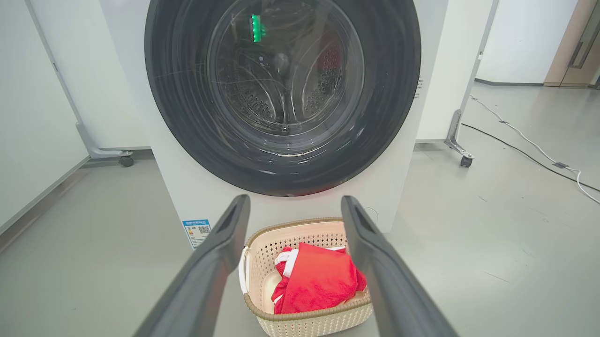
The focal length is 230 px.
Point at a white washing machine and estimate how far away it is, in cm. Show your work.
Position in the image: (280, 83)
Edges: (141, 117), (420, 117)
Apparent span = 420 − 141 = 279 px
Actual span ≈ 55.3 cm
Depth = focal length × actual span ÷ apparent span = 230 × 55.3 ÷ 279 = 45.6 cm
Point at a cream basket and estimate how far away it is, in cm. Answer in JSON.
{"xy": [319, 232], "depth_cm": 55.9}
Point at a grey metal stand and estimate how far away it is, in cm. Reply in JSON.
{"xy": [96, 153], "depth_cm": 104.6}
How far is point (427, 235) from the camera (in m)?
0.686
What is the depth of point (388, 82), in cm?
41.0
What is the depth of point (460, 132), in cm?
142.4
